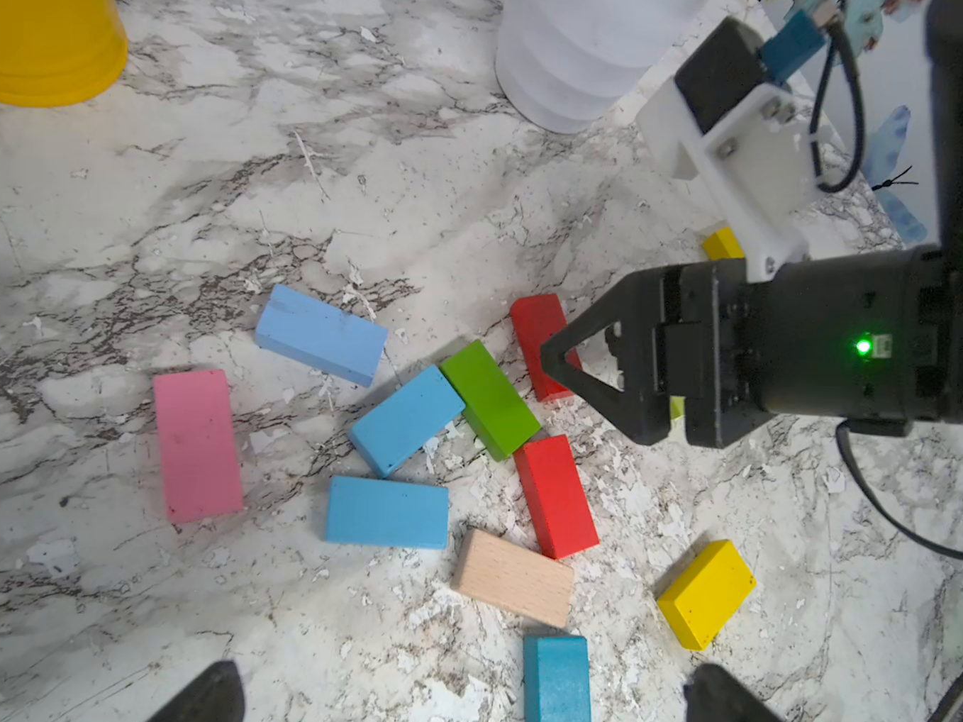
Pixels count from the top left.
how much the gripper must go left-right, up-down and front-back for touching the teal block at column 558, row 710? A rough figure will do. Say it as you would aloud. right: five centimetres, then down: fourteen centimetres, then forward: eight centimetres
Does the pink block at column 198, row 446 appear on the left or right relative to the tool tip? left
